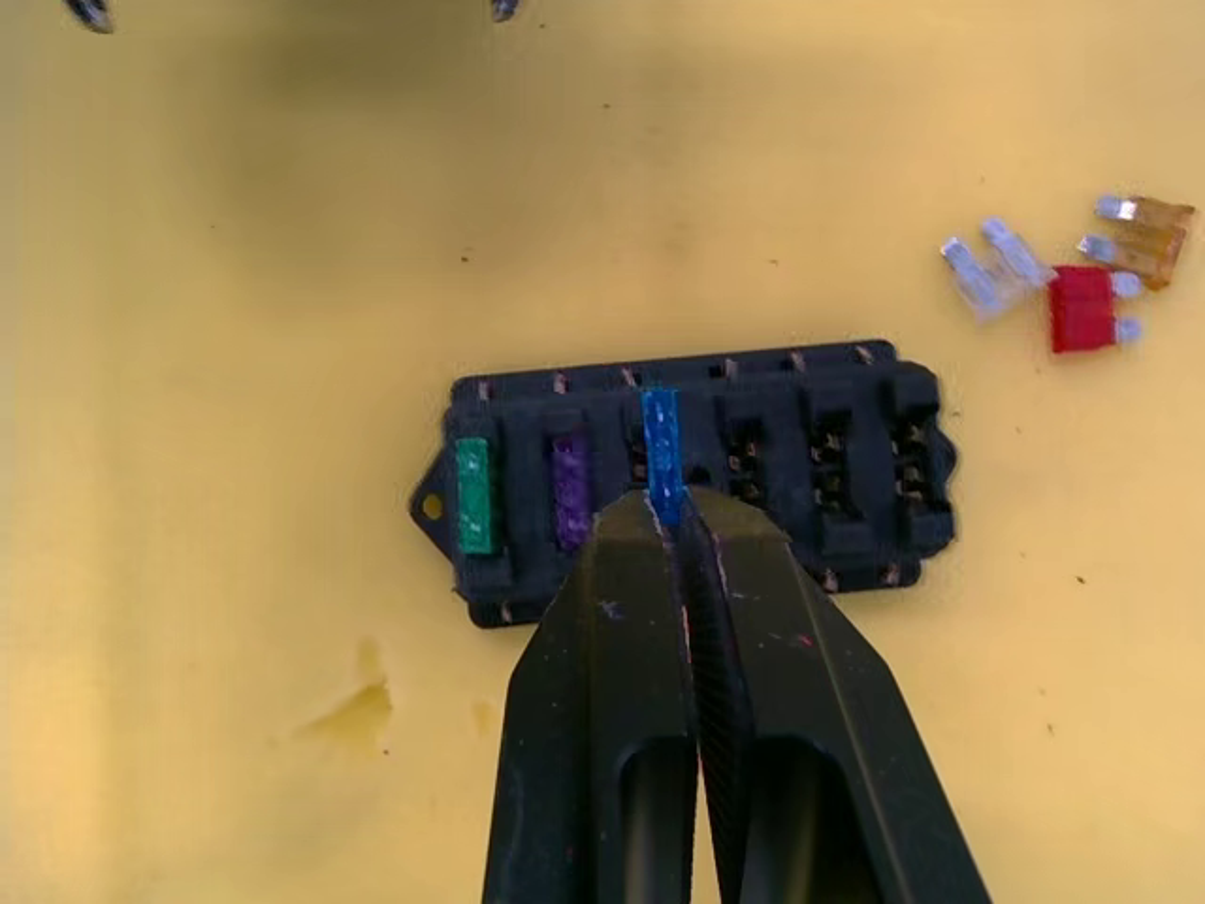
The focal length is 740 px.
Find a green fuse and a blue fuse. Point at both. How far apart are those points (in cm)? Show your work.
Green fuse: pixel (471, 496), depth ≈ 14.5 cm
Blue fuse: pixel (659, 443), depth ≈ 11.8 cm
Difference across the image ≈ 3.6 cm
Depth difference = 14.5 - 11.8 = 2.7 cm
Total distance = sqrt(difference across the image^2 + depth difference^2) = sqrt(3.6^2 + 2.7^2) = 4.5 cm
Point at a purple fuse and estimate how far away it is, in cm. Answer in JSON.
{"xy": [567, 492], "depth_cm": 14.9}
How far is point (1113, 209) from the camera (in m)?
0.172
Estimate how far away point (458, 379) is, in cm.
16.2
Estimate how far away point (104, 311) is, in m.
0.166
